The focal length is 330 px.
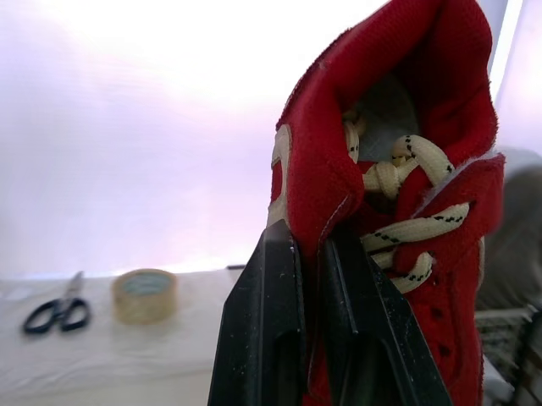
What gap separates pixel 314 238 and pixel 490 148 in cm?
5.5

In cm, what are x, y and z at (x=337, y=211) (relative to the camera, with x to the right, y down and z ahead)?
(1.5, 0.2, 7.8)

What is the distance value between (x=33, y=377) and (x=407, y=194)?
1.558 ft

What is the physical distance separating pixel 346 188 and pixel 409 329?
0.032 m

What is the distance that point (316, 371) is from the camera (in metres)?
0.077

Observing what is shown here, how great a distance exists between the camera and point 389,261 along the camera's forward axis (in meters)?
0.085

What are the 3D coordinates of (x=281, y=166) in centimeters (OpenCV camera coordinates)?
(0.3, -1.0, 9.4)

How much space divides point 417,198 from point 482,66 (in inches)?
1.54

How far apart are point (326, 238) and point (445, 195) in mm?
33

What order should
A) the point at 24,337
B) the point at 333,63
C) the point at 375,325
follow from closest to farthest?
the point at 375,325 → the point at 333,63 → the point at 24,337

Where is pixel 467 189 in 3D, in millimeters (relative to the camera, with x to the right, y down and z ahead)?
(49, -3, 83)

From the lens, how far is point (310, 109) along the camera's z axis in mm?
82

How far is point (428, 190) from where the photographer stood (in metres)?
0.086

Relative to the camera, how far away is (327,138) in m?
0.079

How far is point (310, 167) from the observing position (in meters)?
0.078

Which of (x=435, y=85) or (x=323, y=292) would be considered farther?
(x=435, y=85)

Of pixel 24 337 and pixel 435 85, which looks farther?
pixel 24 337

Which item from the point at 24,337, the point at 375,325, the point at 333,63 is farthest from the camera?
the point at 24,337

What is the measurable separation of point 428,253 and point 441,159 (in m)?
0.025

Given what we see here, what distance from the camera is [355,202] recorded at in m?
0.079

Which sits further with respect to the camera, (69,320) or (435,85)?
(69,320)

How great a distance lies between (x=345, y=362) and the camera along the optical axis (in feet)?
0.202

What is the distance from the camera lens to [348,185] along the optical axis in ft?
0.249
